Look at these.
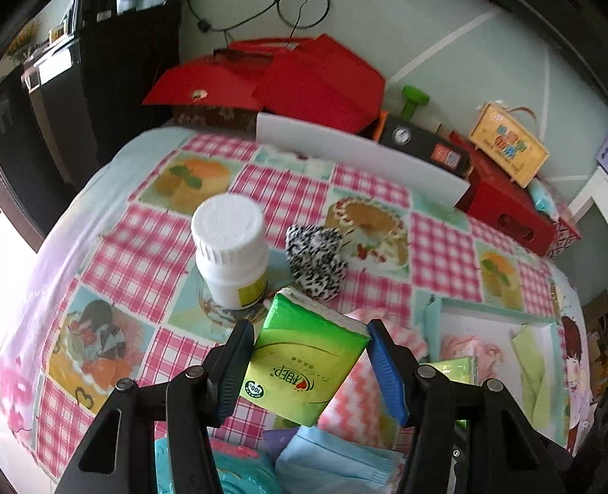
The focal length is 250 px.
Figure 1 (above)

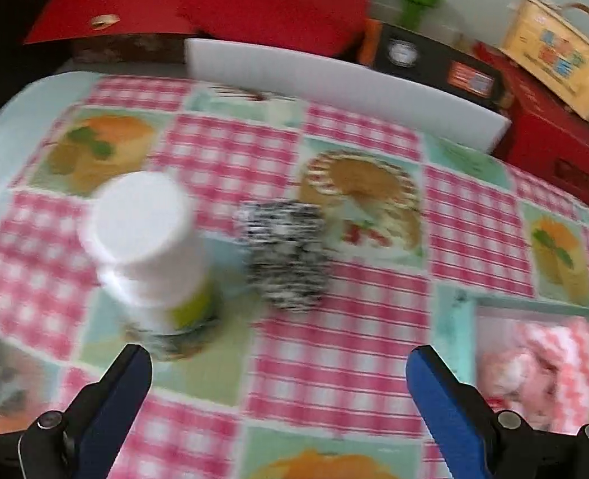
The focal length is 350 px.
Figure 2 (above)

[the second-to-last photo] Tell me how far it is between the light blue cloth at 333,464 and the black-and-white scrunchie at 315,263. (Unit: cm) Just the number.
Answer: 16.8
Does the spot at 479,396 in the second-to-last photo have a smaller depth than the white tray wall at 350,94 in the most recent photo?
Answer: Yes
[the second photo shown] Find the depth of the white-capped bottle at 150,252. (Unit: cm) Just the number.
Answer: 12.9
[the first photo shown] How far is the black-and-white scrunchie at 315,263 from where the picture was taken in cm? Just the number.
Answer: 22.2
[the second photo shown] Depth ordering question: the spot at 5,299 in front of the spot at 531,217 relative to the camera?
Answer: Yes
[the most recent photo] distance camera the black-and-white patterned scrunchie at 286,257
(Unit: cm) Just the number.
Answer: 20.8
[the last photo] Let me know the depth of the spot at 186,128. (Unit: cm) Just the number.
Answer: 29.9
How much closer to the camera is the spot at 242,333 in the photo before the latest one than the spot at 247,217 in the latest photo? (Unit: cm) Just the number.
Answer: 13.6
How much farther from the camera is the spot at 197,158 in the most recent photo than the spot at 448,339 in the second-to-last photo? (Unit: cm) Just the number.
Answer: 7.2
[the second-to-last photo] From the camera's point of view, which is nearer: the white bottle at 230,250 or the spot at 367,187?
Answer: white bottle at 230,250
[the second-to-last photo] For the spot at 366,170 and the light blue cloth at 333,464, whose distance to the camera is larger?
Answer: spot at 366,170
